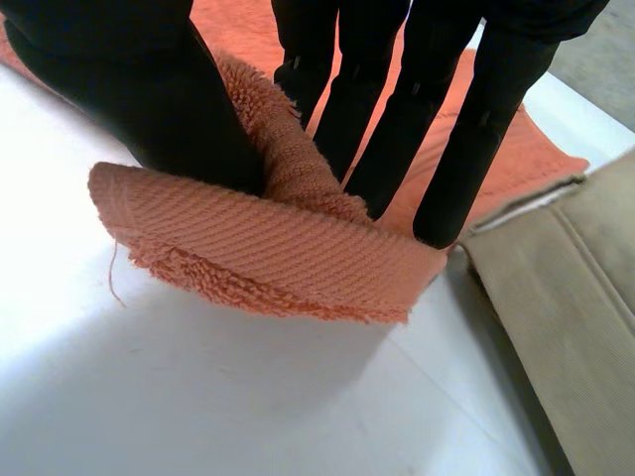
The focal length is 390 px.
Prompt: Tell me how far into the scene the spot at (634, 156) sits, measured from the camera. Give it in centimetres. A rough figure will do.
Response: 17 centimetres

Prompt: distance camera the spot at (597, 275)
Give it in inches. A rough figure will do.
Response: 5 inches

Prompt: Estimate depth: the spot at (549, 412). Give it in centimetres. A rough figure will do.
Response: 13 centimetres

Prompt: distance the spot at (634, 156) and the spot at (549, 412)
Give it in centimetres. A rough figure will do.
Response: 12 centimetres

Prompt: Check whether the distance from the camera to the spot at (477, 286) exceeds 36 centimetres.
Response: nope

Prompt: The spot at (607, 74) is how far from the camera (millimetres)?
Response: 505 millimetres

